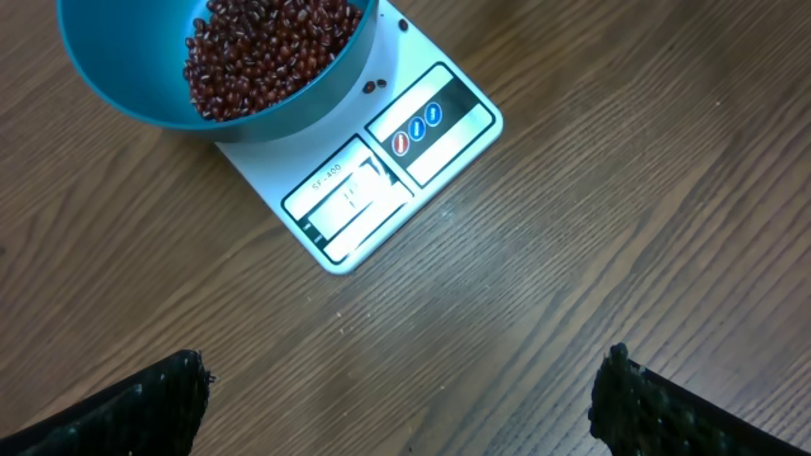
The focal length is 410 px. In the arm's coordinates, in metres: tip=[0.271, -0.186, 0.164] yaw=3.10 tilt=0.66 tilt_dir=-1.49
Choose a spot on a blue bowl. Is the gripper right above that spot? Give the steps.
Blue bowl: at (122, 36)
Going straight down, the gripper lands at: (430, 335)
Gap right in the image ≈ -0.171 m
Gap up in the image ≈ 0.166 m
Image right, in the arm's axes = (cos(yaw), sin(yaw)) = (cos(3.10), sin(3.10)) = (-0.999, 0.042)
Image up, in the arm's axes = (-sin(yaw), cos(yaw)) = (-0.042, -0.999)
Move = gap right × image right + gap up × image up = -0.171 × (-0.999, 0.042) + 0.166 × (-0.042, -0.999) = (0.164, -0.173) m
Goal = tip + move = (0.271, -0.186) + (0.164, -0.173) = (0.435, -0.359) m
Distance to move = √(0.164² + (-0.173)²) = 0.238 m
Lined up (within 0.02 m)? 0.238 ≥ 0.02, so no
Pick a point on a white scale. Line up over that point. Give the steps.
White scale: at (347, 176)
Going straight down, the gripper lands at: (430, 335)
Gap right in the image ≈ -0.052 m
Gap up in the image ≈ 0.099 m
Image right, in the arm's axes = (cos(yaw), sin(yaw)) = (cos(3.10), sin(3.10)) = (-0.999, 0.042)
Image up, in the arm's axes = (-sin(yaw), cos(yaw)) = (-0.042, -0.999)
Move = gap right × image right + gap up × image up = -0.052 × (-0.999, 0.042) + 0.099 × (-0.042, -0.999) = (0.048, -0.101) m
Goal = tip + move = (0.271, -0.186) + (0.048, -0.101) = (0.319, -0.287) m
Distance to move = √(0.048² + (-0.101)²) = 0.112 m
Already lined up (within 0.02 m)? 0.112 ≥ 0.02, so no
